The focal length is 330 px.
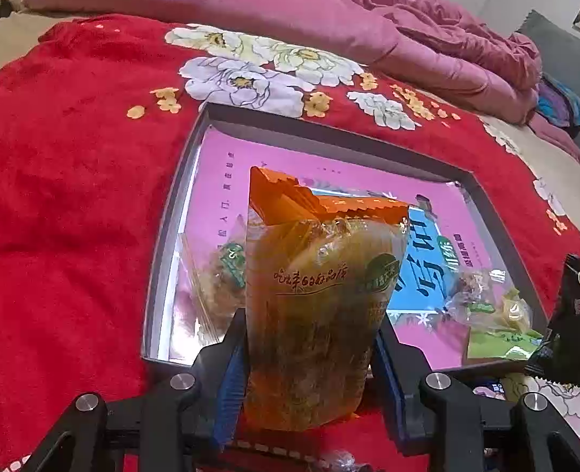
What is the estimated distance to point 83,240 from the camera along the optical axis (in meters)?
0.18

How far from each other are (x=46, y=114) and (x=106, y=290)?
20.1 centimetres

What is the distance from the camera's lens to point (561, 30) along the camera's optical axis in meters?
1.20

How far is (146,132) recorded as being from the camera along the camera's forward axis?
265 mm

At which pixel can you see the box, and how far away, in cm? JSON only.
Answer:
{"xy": [171, 241], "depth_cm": 19.7}

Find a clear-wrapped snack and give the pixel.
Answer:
(219, 273)

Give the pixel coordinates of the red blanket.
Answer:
(26,198)

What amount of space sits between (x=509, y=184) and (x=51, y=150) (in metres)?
0.56

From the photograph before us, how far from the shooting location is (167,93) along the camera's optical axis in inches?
11.87

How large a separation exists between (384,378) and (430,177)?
31.4 centimetres

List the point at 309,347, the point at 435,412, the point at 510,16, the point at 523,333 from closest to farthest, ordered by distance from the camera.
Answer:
the point at 435,412 < the point at 309,347 < the point at 523,333 < the point at 510,16

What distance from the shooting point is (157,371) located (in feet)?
0.45

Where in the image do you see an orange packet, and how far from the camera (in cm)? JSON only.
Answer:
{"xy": [321, 311], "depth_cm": 8.6}

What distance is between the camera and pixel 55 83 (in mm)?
265

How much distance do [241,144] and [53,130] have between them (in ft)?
0.58

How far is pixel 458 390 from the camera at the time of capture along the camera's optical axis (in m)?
0.07

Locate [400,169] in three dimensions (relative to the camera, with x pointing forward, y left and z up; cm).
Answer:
(33.8, -11.9, 7.2)

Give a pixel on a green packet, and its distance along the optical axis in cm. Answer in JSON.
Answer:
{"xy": [504, 341], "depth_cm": 19.9}

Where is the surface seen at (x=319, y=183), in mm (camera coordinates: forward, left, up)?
(292, -26, 47)

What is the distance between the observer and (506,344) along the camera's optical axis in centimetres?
19.5

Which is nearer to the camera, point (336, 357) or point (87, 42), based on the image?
point (336, 357)

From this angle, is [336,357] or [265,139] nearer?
[336,357]
